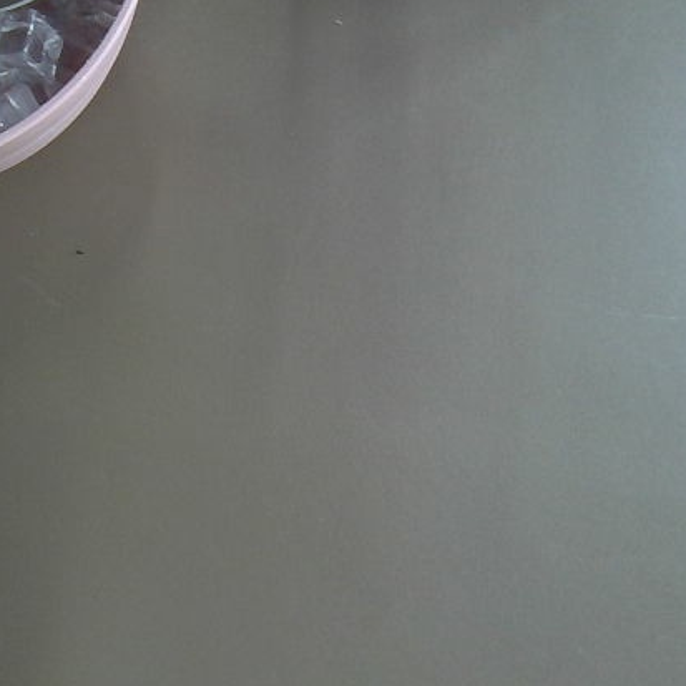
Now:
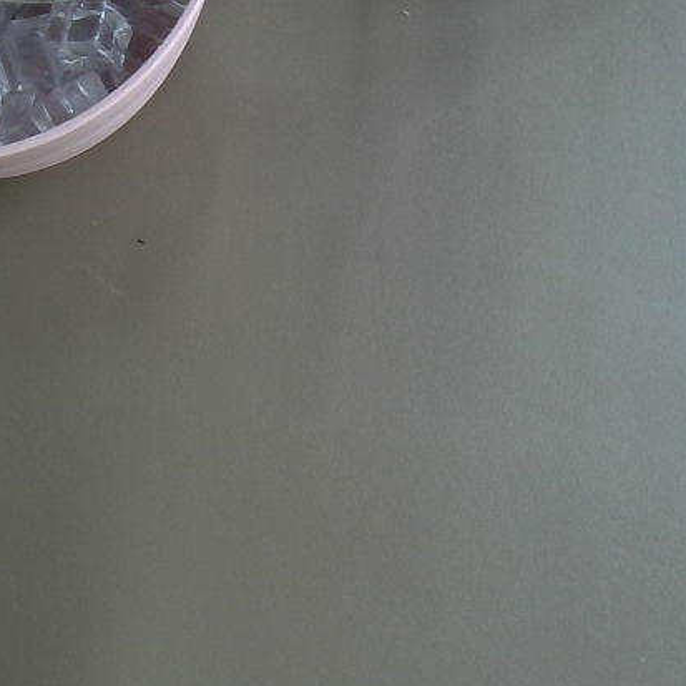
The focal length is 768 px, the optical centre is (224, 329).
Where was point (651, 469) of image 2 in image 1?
[584, 465]
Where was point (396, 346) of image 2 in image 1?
[336, 352]
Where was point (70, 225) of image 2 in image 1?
[7, 237]
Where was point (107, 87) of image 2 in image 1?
[38, 99]
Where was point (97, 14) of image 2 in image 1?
[26, 26]
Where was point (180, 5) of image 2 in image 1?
[110, 17]
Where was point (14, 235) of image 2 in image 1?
out of view
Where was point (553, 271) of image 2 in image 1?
[487, 275]
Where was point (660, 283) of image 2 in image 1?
[588, 284]
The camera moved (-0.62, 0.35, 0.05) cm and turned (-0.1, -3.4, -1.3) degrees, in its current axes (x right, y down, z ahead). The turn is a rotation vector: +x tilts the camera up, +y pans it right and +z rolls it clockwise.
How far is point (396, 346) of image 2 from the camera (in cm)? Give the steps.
Same point in image 1: (336, 352)
Lens distortion: small
Without the rotation = (336, 352) rotated by (0.1, 3.4, 1.3) degrees = (382, 354)
Disparity in x = 382 - 396 = -14 px
Pixels from centre = 382 - 224 = 158 px
Depth = (focal length × move right - pixels from centre × move ahead) / disparity = (768 × (-0.62) - 158 × 0.05) / (-14) = (-476.16 - 7.9) / (-14) = -484.06 / (-14) = 34.6 cm
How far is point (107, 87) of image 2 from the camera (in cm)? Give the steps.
Same point in image 1: (38, 99)
Lens distortion: small
Without the rotation = (38, 99) rotated by (0.1, 3.4, 1.3) degrees = (91, 97)
Disparity in x = 91 - 107 = -16 px
Pixels from centre = 91 - 224 = -133 px
Depth = (focal length × move right - pixels from centre × move ahead) / disparity = (768 × (-0.62) - (-133) × 0.05) / (-16) = (-476.16 - (-6.65)) / (-16) = -469.51 / (-16) = 29.3 cm
